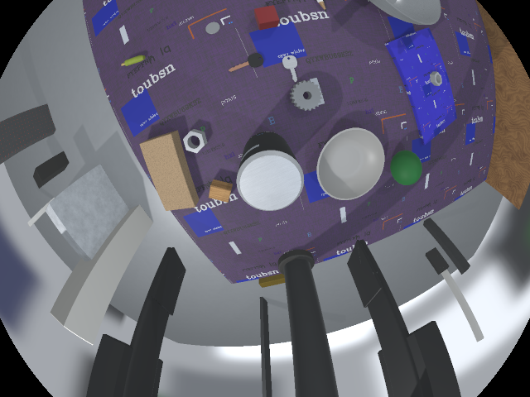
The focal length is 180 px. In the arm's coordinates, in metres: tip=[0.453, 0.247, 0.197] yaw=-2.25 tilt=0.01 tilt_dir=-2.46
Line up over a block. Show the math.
Block: pixel (220, 190)
Where the gripper would land: (262, 178)
Gap right in the picture ~ -0.070 m
Gap up in the picture ~ -0.059 m
Picture right, in the arm's axes = (cos(yaw), sin(yaw)) = (cos(-2.25), sin(-2.25)) = (-0.628, -0.778)
Picture up, in the arm's axes = (-sin(yaw), cos(yaw)) = (0.778, -0.628)
Move = gap right * picture right + gap up * picture up = -0.070 * (-0.628, -0.778) + (-0.059) * (0.778, -0.628) = (-0.002, 0.092) m
Goal = tip + move = (0.453, 0.247) + (-0.002, 0.092) = (0.451, 0.339) m
Length of the move = sqrt((-0.002)**2 + 0.092**2) = 0.092 m
Lined up before the move (within 0.02 m)? 0.092 >= 0.02, so no
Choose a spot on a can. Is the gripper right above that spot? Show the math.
Can: pixel (269, 173)
Where the gripper would land: (262, 178)
Gap right in the picture ~ 0.008 m
Gap up in the picture ~ 0.006 m
Picture right, in the arm's axes = (cos(yaw), sin(yaw)) = (cos(-2.25), sin(-2.25)) = (-0.628, -0.778)
Picture up, in the arm's axes = (-sin(yaw), cos(yaw)) = (0.778, -0.628)
Move = gap right * picture right + gap up * picture up = 0.008 * (-0.628, -0.778) + 0.006 * (0.778, -0.628) = (0.000, -0.010) m
Goal = tip + move = (0.453, 0.247) + (0.000, -0.010) = (0.453, 0.237) m
Length of the move = sqrt(0.000**2 + (-0.010)**2) = 0.010 m
Lined up (within 0.02 m)? 0.010 < 0.02, so yes
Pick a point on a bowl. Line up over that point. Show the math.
Bowl: pixel (350, 164)
Where the gripper would land: (262, 178)
Gap right in the picture ~ 0.158 m
Gap up in the picture ~ -0.025 m (measured in the arm's xy plane; from this camera angle, the point appears above the landing spot)
Picture right, in the arm's axes = (cos(yaw), sin(yaw)) = (cos(-2.25), sin(-2.25)) = (-0.628, -0.778)
Picture up, in the arm's axes = (-sin(yaw), cos(yaw)) = (0.778, -0.628)
Move = gap right * picture right + gap up * picture up = 0.158 * (-0.628, -0.778) + (-0.025) * (0.778, -0.628) = (-0.119, -0.107) m
Goal = tip + move = (0.453, 0.247) + (-0.119, -0.107) = (0.334, 0.140) m
Length of the move = sqrt((-0.119)**2 + (-0.107)**2) = 0.160 m
Lined up before the move (within 0.02 m)? 0.160 >= 0.02, so no
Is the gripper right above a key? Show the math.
Key: pixel (250, 62)
Where the gripper would land: (262, 178)
Gap right in the picture ~ -0.011 m
Gap up in the picture ~ 0.138 m
Picture right, in the arm's axes = (cos(yaw), sin(yaw)) = (cos(-2.25), sin(-2.25)) = (-0.628, -0.778)
Picture up, in the arm's axes = (-sin(yaw), cos(yaw)) = (0.778, -0.628)
Move = gap right * picture right + gap up * picture up = -0.011 * (-0.628, -0.778) + 0.138 * (0.778, -0.628) = (0.114, -0.078) m
Goal = tip + move = (0.453, 0.247) + (0.114, -0.078) = (0.567, 0.169) m
Length of the move = sqrt(0.114**2 + (-0.078)**2) = 0.138 m
Lined up (within 0.02 m)? 0.138 >= 0.02, so no
